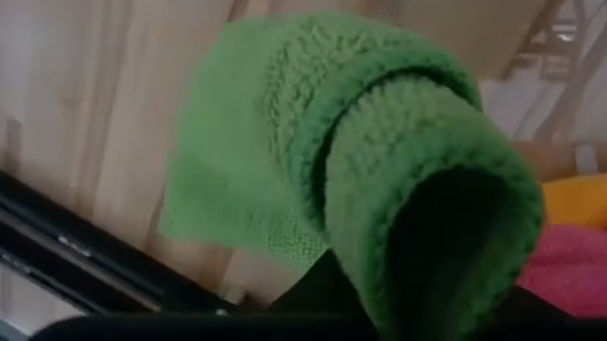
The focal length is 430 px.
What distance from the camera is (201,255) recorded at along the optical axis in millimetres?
326

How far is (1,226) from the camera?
0.36 metres

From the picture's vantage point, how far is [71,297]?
0.35m

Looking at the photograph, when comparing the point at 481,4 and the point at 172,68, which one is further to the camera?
the point at 172,68

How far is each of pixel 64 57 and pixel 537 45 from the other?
11.26 inches

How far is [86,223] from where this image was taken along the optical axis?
35.0 centimetres

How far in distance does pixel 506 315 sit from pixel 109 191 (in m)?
0.32

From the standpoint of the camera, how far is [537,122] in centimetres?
20.5

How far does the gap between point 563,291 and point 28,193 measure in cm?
37.0

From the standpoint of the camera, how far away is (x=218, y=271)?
32.7 centimetres

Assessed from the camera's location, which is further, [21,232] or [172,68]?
[21,232]

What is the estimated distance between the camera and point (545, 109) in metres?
0.20

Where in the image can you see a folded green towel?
(322, 169)

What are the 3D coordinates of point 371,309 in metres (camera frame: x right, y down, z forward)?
(0.010, 0.020, 0.060)

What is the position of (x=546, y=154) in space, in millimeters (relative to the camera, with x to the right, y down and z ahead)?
(126, -8, 209)

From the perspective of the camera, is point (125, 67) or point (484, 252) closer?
point (484, 252)

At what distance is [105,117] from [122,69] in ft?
0.13

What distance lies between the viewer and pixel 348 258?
0.225 feet
